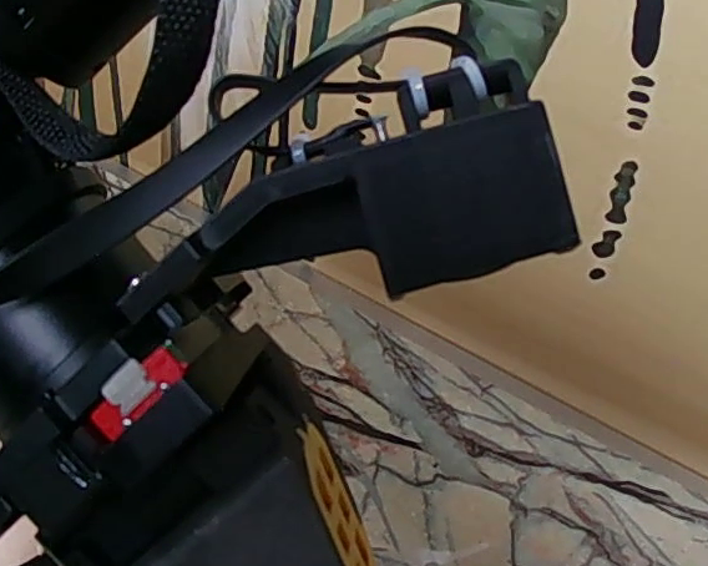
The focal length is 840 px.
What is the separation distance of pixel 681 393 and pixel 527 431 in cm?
10.0

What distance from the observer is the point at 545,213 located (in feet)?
0.529

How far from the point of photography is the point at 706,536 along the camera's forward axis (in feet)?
1.450

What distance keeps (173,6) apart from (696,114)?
1.148 ft

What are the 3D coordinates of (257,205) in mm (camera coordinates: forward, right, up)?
(171, -20, 16)

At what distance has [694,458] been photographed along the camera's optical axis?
0.503m

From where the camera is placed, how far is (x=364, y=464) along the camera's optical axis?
0.473 meters

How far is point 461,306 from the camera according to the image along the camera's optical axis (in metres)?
0.581

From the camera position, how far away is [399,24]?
1.717 ft

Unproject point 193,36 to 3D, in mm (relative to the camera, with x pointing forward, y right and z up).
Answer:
(154, -31, 47)

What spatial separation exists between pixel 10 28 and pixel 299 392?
107mm

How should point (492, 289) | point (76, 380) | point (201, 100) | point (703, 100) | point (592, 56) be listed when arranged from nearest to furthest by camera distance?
point (76, 380), point (703, 100), point (592, 56), point (492, 289), point (201, 100)

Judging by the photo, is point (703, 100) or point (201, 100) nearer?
point (703, 100)

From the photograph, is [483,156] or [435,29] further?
[435,29]

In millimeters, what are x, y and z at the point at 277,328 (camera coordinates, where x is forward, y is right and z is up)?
(568, -52, -31)

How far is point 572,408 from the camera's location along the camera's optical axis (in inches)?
21.72

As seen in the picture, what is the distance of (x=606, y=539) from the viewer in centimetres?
43.8

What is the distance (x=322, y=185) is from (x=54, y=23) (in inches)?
2.56

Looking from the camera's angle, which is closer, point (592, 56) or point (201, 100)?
point (592, 56)

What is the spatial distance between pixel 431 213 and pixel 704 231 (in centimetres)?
33.6

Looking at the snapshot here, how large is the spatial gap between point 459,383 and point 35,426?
42.2 cm

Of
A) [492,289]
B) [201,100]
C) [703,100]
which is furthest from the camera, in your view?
[201,100]

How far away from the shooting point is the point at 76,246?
15.8 cm
